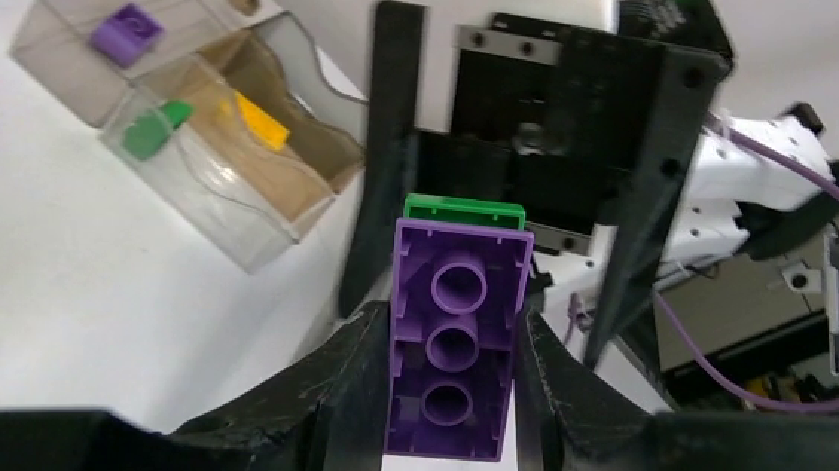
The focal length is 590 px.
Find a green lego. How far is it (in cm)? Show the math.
Position in the image: (464, 211)
Opposite edges: (406, 205), (524, 217)
Apparent span = sqrt((524 - 406)**2 + (217 - 205)**2) = 119 px
Actual span ~ 3.0 cm
Distance = focal length * actual span / apparent span = 590 * 3.0 / 119 = 14.9 cm
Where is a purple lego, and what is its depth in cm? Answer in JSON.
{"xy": [461, 275], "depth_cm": 14.4}
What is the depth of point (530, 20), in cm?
23.4
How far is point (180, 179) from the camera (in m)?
0.442
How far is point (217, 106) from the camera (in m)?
0.482
